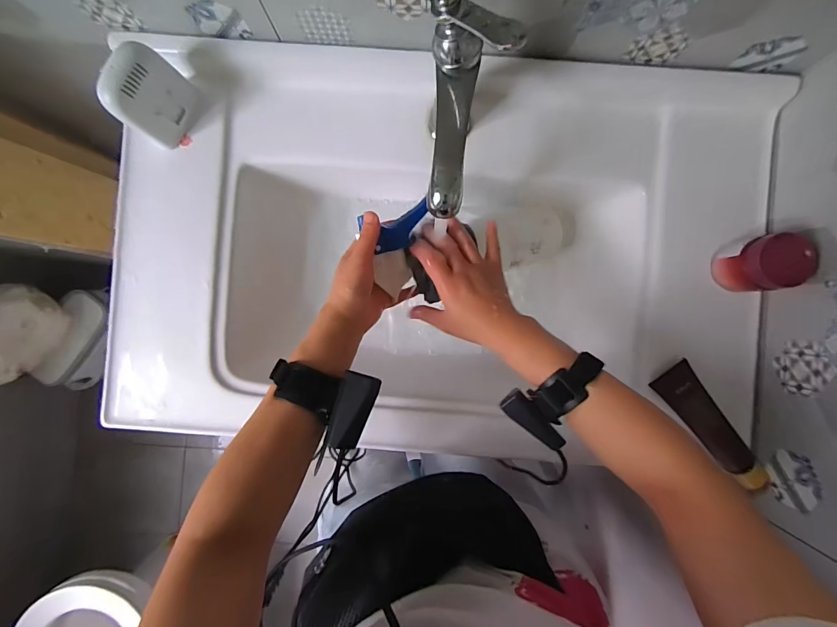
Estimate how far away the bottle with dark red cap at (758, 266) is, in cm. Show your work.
Opposite edges: (710, 271), (819, 254)
Physical span ≈ 12.1 cm
Span in pixels = sqrt((819 - 710)^2 + (271 - 254)^2) = 110 px
Focal length ≈ 380 px
Distance = focal length * physical span / span in pixels = 380 * 12.1 / 110 = 41.8 cm
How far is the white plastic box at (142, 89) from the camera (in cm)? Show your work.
Opposite edges: (104, 64), (195, 121)
Physical span ≈ 12.1 cm
Span in pixels = sqrt((195 - 104)^2 + (121 - 64)^2) = 107 px
Distance = focal length * physical span / span in pixels = 380 * 12.1 / 107 = 43.0 cm
